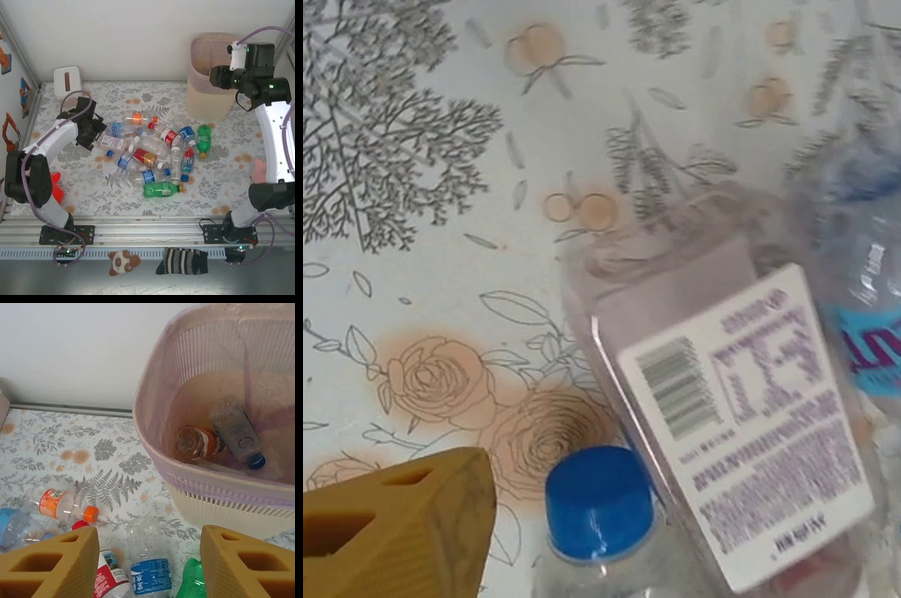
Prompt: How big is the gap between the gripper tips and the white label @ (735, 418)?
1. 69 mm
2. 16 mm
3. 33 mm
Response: 1.

